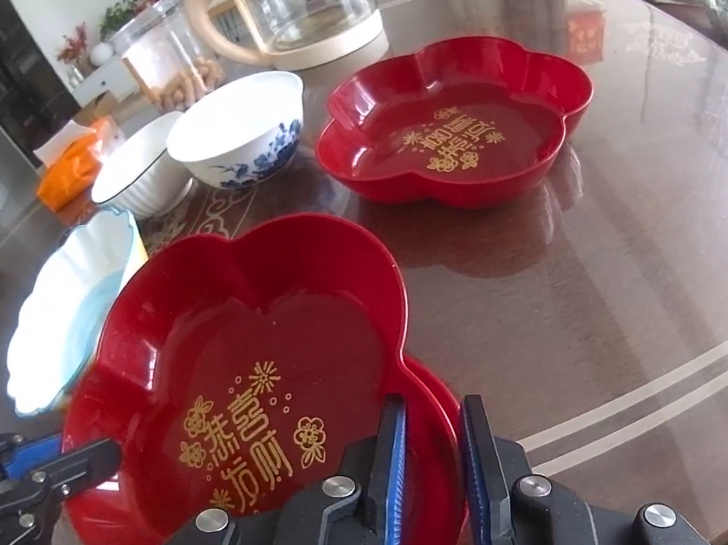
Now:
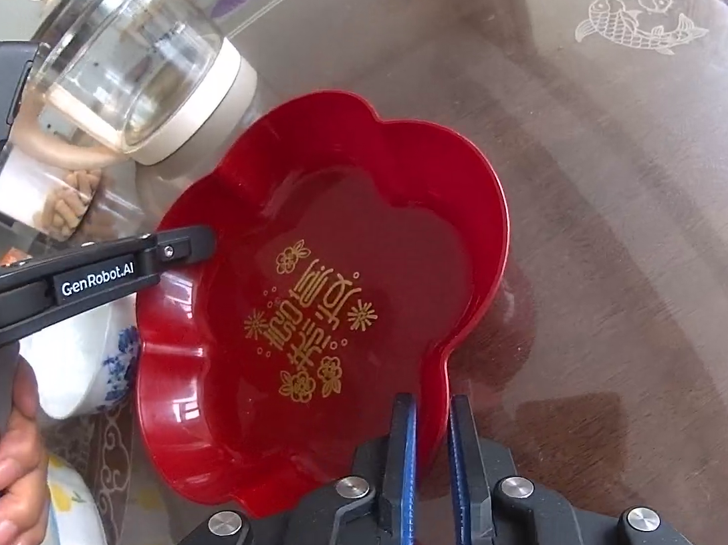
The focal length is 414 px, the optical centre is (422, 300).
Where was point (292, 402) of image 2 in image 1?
[440, 169]
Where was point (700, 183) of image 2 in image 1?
[693, 115]
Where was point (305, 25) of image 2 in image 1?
[439, 15]
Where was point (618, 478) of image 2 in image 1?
[660, 221]
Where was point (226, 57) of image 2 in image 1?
[377, 17]
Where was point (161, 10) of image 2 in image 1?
out of view
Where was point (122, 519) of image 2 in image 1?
hidden
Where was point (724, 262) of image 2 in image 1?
[708, 145]
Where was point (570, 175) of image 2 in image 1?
[620, 101]
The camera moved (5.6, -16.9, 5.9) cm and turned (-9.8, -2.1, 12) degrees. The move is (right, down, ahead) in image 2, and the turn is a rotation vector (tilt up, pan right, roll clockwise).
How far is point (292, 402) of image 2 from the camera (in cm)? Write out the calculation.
Match in image 1: (440, 169)
Lens distortion: too large to triangulate
Depth by eye ≈ 17.3 cm
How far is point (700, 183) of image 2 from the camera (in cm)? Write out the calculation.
Match in image 1: (693, 115)
Lens distortion: too large to triangulate
Depth by eye ≈ 14.5 cm
